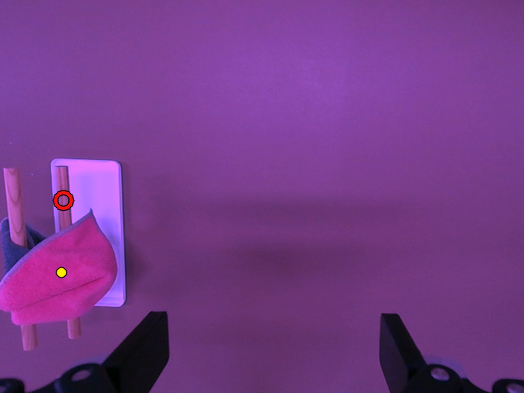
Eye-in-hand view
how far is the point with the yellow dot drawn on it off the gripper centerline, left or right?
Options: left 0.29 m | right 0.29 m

left 0.29 m

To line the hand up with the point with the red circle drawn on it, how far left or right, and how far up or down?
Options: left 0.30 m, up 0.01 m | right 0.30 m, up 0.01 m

left 0.30 m, up 0.01 m

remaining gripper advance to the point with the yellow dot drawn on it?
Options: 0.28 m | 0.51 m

0.28 m

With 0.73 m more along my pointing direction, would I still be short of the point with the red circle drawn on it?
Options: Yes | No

No

